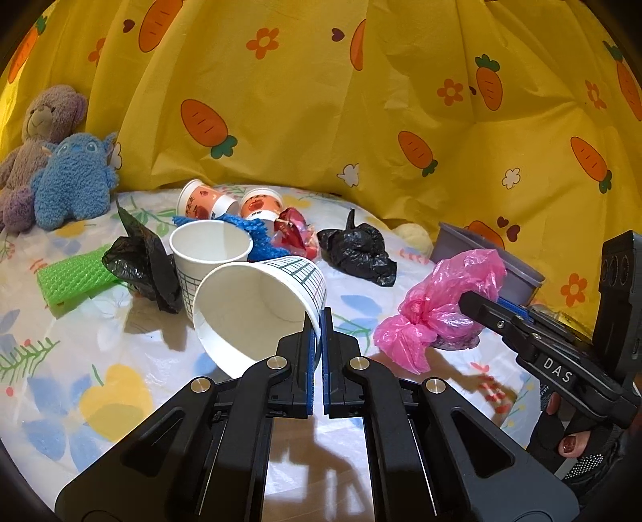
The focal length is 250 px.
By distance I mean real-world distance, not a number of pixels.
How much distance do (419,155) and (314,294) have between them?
26.08 inches

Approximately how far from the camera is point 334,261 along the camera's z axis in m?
0.332

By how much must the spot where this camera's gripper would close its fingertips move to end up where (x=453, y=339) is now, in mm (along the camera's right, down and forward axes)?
(101, 27, 24)

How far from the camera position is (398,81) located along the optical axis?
510 millimetres

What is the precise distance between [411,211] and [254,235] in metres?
0.625

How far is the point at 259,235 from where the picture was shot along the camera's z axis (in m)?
0.200

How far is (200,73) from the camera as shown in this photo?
36.1 centimetres

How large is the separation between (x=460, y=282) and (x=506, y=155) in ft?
2.120

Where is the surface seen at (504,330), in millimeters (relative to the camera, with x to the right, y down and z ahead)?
(120, 48, 118)

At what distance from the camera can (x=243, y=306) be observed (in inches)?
5.84

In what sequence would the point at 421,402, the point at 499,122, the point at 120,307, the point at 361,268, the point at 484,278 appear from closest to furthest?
the point at 421,402
the point at 484,278
the point at 120,307
the point at 361,268
the point at 499,122

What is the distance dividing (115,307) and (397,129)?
701mm

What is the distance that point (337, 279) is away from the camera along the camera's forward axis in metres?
0.311

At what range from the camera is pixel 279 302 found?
6.41 inches

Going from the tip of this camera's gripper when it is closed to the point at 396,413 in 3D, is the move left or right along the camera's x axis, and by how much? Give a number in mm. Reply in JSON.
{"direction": "right", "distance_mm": 22}

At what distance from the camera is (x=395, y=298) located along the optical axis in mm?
299

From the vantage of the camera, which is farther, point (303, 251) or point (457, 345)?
point (303, 251)

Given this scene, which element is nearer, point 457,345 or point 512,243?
point 457,345

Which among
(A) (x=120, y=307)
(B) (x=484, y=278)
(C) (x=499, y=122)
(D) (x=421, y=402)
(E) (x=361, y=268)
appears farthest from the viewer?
(C) (x=499, y=122)

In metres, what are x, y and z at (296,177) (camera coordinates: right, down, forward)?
(-0.049, -0.179, 0.537)

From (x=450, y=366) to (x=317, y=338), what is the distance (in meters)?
0.190

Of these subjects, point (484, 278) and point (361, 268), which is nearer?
point (484, 278)

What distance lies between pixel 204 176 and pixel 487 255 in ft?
1.781

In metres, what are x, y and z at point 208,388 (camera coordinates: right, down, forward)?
(-0.034, 0.041, 0.062)

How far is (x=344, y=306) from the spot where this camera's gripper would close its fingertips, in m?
0.139

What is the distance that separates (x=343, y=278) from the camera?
0.314 m

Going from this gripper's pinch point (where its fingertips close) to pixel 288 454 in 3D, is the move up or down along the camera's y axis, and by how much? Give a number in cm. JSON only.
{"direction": "down", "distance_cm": 8.9}
